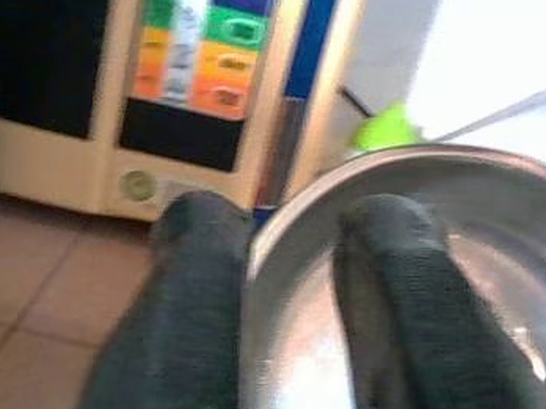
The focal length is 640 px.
distance from camera to the surface at (509, 35), in centimeters? Digits only.
Answer:
51.6
Depth check: which is nearer the camera, the surface at (294, 347) or the surface at (0, 298)?
Answer:
surface at (294, 347)
What's the distance from my viewpoint to the surface at (262, 52), in centimeters? Digits only.
Answer:
34.8
